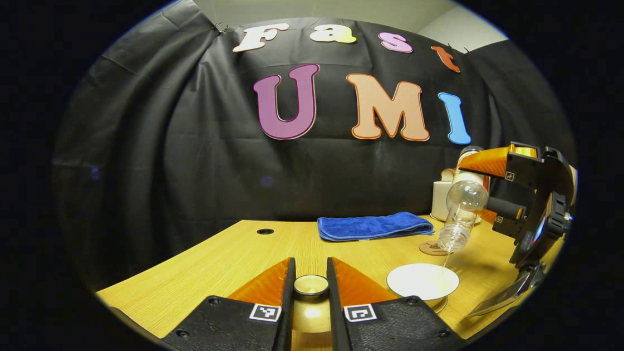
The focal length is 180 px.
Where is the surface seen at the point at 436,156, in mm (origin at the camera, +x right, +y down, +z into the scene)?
(501, -92, 589)

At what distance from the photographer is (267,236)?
477 millimetres

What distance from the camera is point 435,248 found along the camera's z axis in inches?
11.80

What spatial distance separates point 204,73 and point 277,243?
0.808 m

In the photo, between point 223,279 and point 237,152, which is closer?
point 223,279

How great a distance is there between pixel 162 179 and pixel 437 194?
98.4 cm

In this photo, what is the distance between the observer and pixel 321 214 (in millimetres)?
636

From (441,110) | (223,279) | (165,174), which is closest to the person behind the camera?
(223,279)

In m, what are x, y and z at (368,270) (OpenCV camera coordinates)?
(0.102, 0.190, 0.264)

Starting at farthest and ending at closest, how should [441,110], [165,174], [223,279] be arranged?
1. [441,110]
2. [165,174]
3. [223,279]

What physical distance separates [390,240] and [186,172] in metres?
0.697

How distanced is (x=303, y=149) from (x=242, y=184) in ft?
0.871

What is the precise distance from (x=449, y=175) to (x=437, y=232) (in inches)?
9.28

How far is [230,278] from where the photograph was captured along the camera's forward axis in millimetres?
224

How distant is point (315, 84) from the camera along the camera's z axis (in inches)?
23.26

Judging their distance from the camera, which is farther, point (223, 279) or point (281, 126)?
point (281, 126)

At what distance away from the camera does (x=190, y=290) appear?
159mm

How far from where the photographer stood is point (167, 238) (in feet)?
1.452

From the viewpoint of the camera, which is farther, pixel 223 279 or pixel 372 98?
pixel 372 98

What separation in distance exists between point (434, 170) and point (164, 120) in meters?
1.029

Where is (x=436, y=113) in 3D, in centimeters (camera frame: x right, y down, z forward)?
(52.4, -30.6, 57.9)

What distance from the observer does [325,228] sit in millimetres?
486

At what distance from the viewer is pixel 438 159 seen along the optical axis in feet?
1.930
